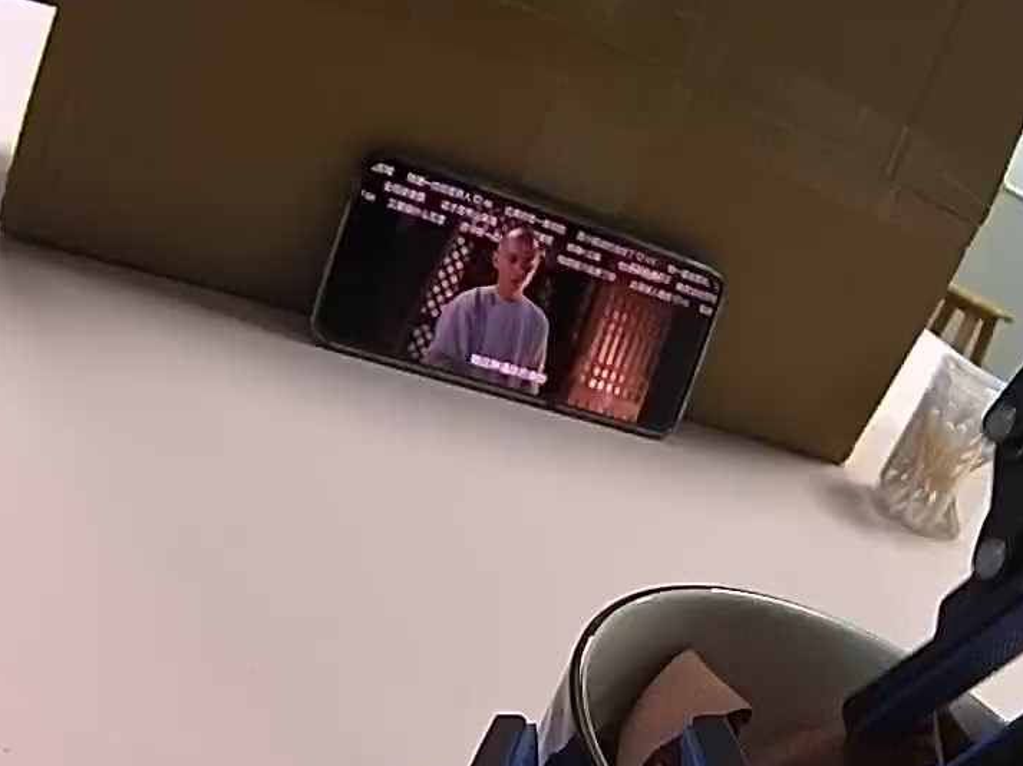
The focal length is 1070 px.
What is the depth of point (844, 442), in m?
0.57
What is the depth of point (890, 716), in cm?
22.8
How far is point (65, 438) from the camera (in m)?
0.28
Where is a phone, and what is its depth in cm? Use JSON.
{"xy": [458, 279], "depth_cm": 43.9}
